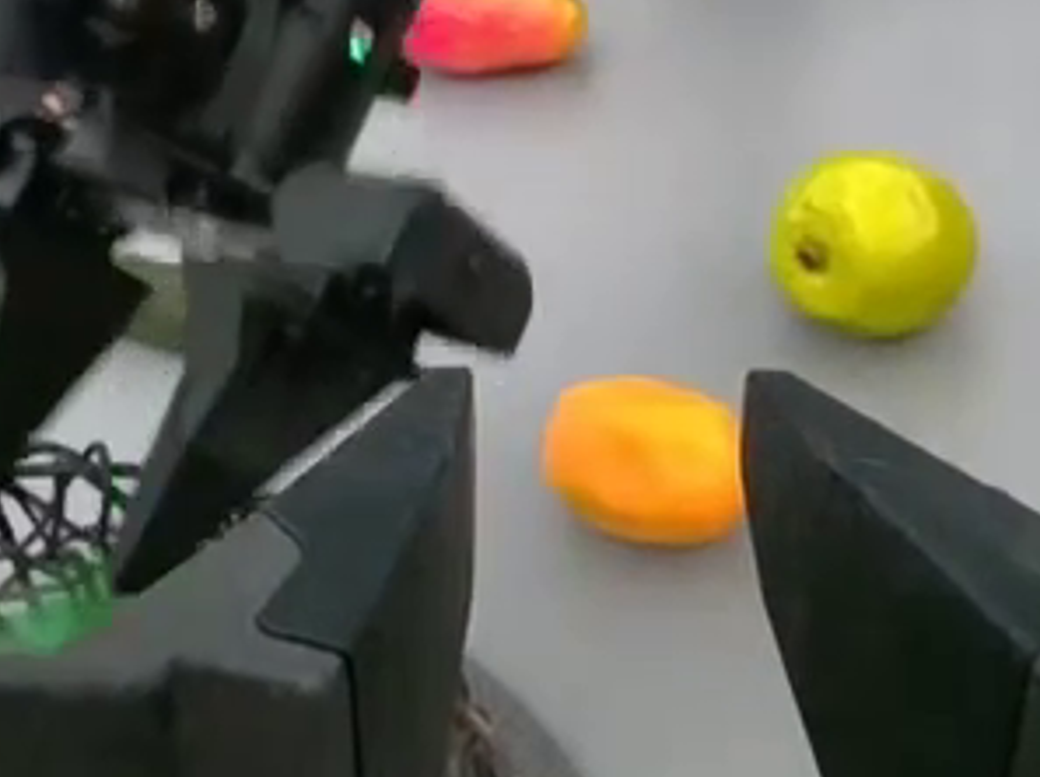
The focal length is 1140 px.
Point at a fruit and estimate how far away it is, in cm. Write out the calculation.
Position in the image: (873, 236)
Opposite edges: (772, 245), (975, 245)
Apparent span = 975 - 772 = 203 px
True span ≈ 7.4 cm
Depth = focal length · true span / apparent span = 1140 · 7.4 / 203 = 41.6 cm
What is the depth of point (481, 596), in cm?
39.4
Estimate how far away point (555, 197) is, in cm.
55.3
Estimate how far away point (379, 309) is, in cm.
23.2
